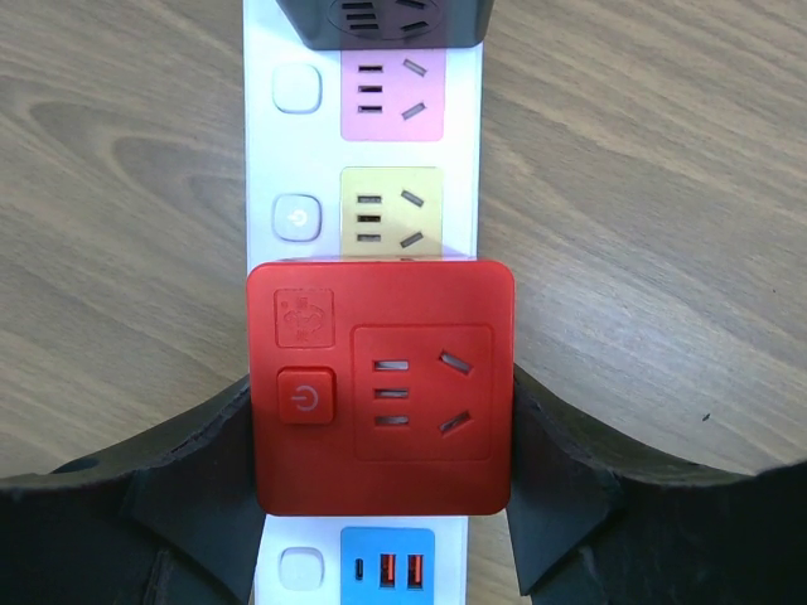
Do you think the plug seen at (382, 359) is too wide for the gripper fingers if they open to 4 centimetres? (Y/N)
Y.
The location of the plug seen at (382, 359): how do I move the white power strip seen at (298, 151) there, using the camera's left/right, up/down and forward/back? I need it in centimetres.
3.0 to the right, then 6.2 down, then 4.8 back
